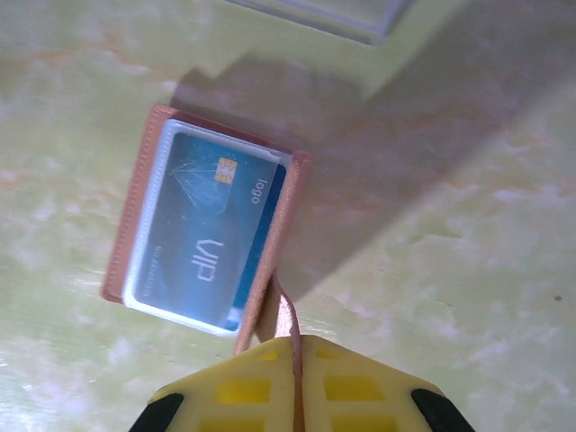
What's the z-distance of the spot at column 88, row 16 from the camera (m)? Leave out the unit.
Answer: 0.165
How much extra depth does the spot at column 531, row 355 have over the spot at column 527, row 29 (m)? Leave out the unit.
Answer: 0.030
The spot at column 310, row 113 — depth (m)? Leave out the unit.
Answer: 0.174
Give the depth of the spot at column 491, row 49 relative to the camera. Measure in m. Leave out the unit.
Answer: 0.171
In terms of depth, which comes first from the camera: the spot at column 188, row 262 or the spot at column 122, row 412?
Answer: spot at column 188, row 262
